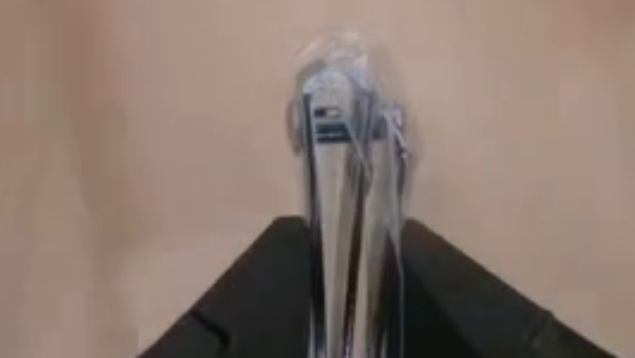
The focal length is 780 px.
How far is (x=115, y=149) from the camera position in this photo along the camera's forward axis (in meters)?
0.188

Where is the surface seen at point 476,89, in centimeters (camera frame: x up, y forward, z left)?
(2.0, 17.5, -3.6)

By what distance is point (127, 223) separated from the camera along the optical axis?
0.187 meters

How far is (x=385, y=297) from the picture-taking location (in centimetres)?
9.9

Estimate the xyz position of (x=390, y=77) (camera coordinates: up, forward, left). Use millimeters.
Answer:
(24, 178, -17)

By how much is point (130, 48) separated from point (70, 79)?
0.057 ft

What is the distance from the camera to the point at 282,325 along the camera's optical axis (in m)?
0.074

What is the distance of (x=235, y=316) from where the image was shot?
75 millimetres

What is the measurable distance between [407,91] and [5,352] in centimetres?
11.6

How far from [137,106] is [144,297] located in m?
0.046

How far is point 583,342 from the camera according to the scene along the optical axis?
0.073m

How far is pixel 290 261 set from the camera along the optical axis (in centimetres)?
8.9

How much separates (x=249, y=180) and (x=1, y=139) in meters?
0.066

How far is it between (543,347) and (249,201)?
118 millimetres

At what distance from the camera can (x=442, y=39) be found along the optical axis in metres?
0.177

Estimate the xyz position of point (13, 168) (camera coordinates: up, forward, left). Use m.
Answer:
(0.003, 0.192, 0.077)

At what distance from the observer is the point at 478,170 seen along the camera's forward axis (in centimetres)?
17.5

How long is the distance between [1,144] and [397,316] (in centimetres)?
13.6
